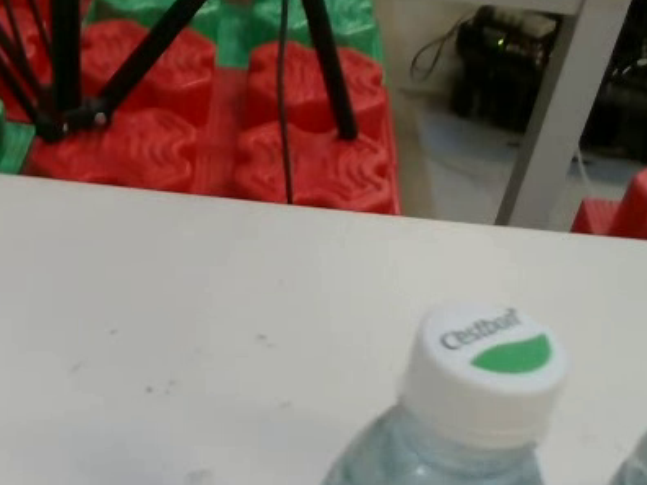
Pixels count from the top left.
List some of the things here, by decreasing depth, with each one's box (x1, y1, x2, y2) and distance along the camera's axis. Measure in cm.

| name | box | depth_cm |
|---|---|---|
| red plastic block | [82, 20, 216, 126] | 81.2 |
| red plastic block | [247, 42, 387, 139] | 80.7 |
| red plastic block | [572, 198, 621, 235] | 79.3 |
| red plastic block | [26, 108, 198, 193] | 73.2 |
| red plastic block | [234, 122, 397, 214] | 73.1 |

